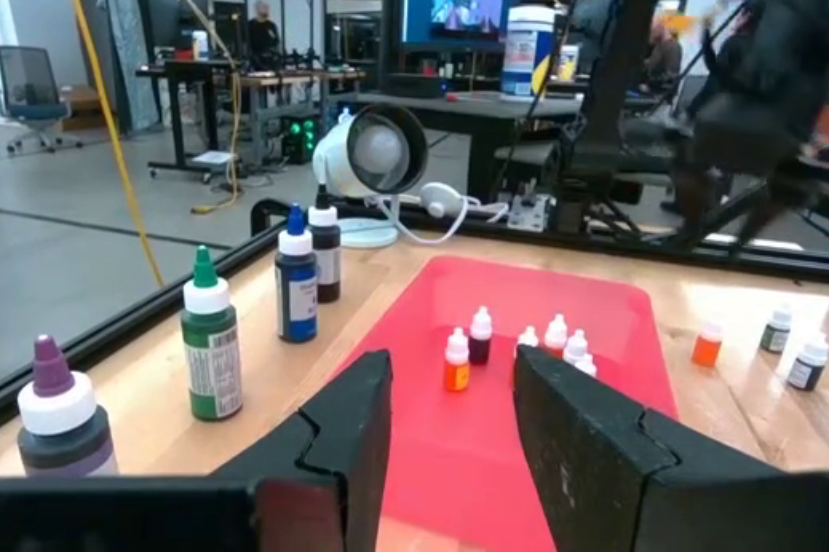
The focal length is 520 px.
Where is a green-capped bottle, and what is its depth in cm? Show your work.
Pixel: (210, 313)
Edges: (184, 335), (237, 331)
Size in pixels = √((237 − 184)² + (335 − 331)²) = 53 px
Real size ≈ 3.2 cm
Depth = focal length × real size / size in pixels = 520 × 3.2 / 53 = 31.4 cm
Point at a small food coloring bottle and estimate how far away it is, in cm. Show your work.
Pixel: (457, 367)
Edges: (456, 327), (456, 391)
Size in pixels = 391 − 327 = 64 px
Real size ≈ 4.7 cm
Depth = focal length × real size / size in pixels = 520 × 4.7 / 64 = 38.2 cm
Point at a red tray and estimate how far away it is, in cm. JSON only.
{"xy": [462, 495], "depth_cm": 26.3}
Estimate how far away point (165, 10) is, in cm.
337.2
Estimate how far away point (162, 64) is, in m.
3.40
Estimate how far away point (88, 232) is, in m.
2.98
